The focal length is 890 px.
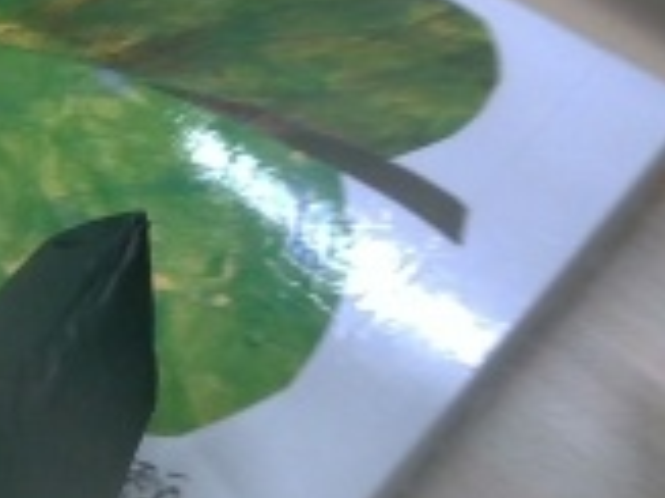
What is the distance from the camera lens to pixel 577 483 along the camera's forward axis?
12.2 cm

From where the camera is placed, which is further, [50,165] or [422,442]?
[50,165]

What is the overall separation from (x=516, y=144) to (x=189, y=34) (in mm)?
58

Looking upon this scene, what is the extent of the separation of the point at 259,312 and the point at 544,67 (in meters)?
0.058

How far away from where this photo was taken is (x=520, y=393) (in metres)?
0.128

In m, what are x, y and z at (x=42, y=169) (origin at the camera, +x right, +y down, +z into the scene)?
(-0.045, -0.012, 0.139)

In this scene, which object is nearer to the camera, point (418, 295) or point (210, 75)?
point (418, 295)

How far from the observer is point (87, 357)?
7.8cm

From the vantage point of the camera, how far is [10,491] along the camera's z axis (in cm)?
6.8

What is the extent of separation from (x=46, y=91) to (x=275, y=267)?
0.170 ft

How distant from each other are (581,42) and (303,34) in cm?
4.5

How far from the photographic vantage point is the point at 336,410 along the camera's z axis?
0.117 m

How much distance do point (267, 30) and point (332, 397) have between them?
6.4 centimetres

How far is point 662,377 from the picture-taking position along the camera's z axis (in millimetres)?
127

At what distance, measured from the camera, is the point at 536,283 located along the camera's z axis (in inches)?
4.78

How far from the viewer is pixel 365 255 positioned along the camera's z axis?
12.6cm

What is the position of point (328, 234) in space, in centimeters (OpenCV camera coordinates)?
(0.0, -0.2, 12.8)

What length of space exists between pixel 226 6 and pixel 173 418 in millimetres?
72

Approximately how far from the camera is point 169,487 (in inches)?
4.28

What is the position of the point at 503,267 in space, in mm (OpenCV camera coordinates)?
(24, 2, 123)

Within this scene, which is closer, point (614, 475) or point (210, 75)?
point (614, 475)
